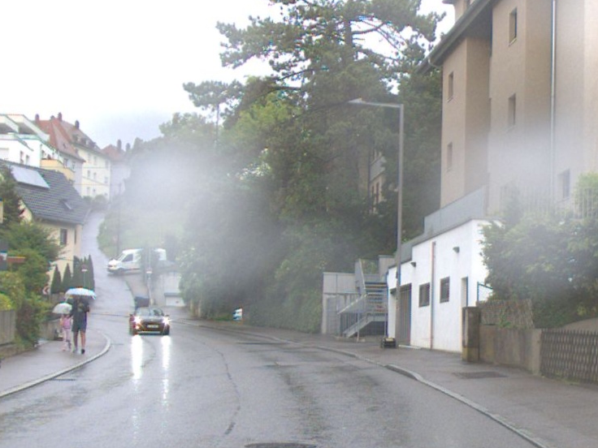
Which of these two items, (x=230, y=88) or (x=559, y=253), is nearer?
(x=559, y=253)

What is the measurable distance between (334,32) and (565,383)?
1787 inches

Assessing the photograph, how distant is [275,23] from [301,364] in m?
40.6

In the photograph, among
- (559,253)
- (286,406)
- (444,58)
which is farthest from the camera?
(444,58)

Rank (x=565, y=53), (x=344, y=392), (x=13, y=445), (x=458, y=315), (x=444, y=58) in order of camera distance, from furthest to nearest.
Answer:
(x=444, y=58) → (x=565, y=53) → (x=458, y=315) → (x=344, y=392) → (x=13, y=445)

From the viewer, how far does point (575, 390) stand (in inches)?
877

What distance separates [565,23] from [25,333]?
62.7ft

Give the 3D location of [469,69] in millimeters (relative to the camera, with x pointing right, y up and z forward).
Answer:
(6747, 5869, 51999)

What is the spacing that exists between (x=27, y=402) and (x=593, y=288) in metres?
11.5

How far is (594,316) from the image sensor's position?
27022 millimetres

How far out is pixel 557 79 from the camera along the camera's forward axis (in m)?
42.7

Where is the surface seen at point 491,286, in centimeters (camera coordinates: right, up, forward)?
(545, -169, 3691)

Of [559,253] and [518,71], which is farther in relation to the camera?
[518,71]

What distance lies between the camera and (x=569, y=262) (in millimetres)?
26730

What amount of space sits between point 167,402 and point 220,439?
564cm

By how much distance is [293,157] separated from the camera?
214 ft

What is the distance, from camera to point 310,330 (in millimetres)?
64484

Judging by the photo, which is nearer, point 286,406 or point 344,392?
point 286,406

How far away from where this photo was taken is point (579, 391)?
2190 centimetres

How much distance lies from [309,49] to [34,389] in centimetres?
4287

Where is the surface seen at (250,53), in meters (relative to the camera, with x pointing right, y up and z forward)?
(-2.40, 8.35, 68.64)

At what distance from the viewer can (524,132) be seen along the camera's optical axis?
43.0 meters

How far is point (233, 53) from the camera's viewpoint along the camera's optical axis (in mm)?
71101
